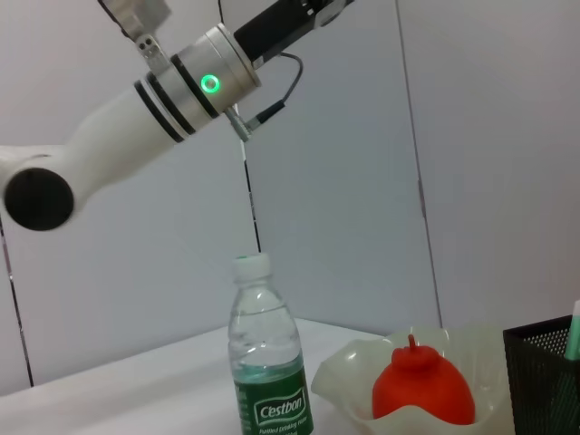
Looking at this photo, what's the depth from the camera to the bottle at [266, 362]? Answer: 42.8 cm, roughly.
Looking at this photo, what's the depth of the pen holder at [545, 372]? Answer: 33.1 cm, roughly.
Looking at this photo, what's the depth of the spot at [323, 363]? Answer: 52.6 cm, roughly.
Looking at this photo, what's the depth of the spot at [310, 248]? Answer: 88.7 cm, roughly.
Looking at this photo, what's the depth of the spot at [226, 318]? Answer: 98.1 cm, roughly.
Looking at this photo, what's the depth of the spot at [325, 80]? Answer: 78.5 cm, roughly.
